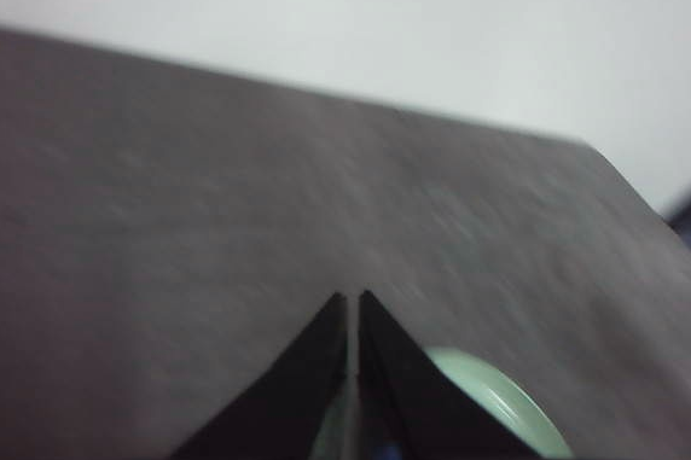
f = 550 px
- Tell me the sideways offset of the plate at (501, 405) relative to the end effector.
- right 13 cm
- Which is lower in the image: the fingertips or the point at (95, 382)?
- the point at (95, 382)
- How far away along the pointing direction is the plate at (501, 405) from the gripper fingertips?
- 30 cm
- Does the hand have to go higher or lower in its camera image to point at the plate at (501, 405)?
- down
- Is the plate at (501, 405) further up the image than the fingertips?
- no
